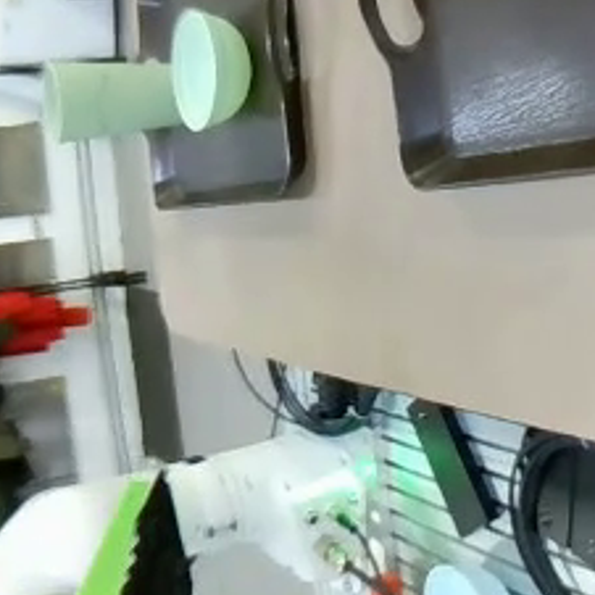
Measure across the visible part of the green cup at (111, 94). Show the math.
Real size ≈ 7.4 cm
Edge pixels: (111, 64), (111, 135)
Size in pixels = 135 − 64 = 71 px
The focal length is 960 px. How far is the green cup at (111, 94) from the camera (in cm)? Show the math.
Depth = focal length × real size / size in pixels = 960 × 7.4 / 71 = 100.1 cm
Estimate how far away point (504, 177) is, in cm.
55.8
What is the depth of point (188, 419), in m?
4.12
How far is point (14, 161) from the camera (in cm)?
420.0
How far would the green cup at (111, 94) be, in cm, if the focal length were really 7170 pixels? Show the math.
Depth = focal length × real size / size in pixels = 7170 × 7.4 / 71 = 747.3 cm
